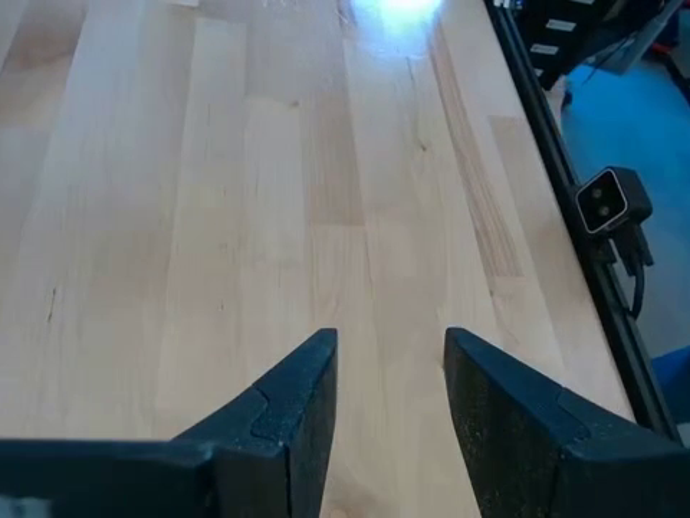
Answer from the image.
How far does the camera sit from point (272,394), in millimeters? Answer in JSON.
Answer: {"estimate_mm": 71}
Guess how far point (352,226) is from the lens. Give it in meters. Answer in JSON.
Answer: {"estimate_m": 0.359}
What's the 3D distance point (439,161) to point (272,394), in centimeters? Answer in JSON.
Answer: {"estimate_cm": 37.1}
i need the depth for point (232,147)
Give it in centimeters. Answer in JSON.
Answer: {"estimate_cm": 37.2}
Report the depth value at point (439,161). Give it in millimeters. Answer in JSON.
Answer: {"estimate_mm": 413}
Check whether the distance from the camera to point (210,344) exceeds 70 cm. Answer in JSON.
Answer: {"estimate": false}
